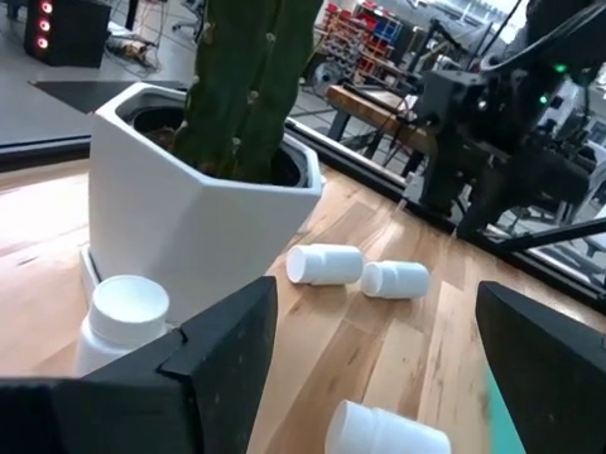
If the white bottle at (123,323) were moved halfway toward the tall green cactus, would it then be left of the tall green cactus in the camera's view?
yes
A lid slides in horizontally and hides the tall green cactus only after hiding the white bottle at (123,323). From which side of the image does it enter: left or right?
left
